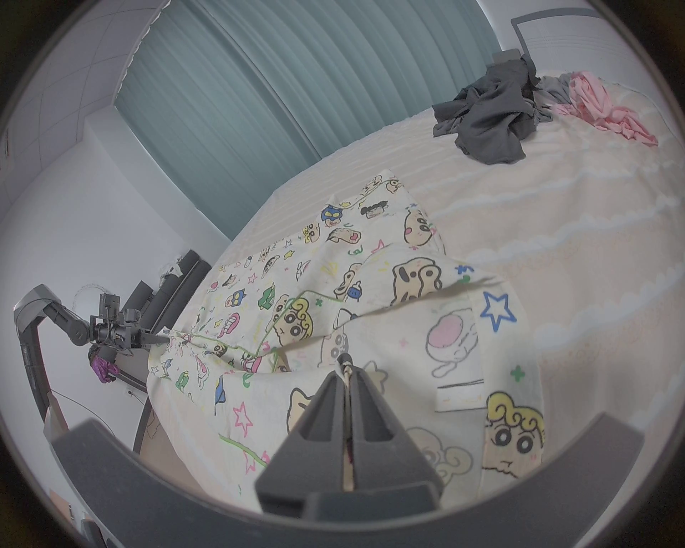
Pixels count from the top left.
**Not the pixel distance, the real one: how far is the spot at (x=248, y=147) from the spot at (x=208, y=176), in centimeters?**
64.6cm

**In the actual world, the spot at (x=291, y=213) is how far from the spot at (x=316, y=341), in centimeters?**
46.4cm

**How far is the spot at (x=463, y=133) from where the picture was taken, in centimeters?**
20.0cm

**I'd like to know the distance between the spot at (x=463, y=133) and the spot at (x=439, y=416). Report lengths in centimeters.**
33.4cm

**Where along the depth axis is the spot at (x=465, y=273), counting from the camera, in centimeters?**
10.8cm

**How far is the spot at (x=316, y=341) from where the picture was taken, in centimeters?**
16.9cm

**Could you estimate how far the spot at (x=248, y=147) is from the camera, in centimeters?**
134.2cm

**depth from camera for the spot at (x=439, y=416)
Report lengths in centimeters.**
7.8cm

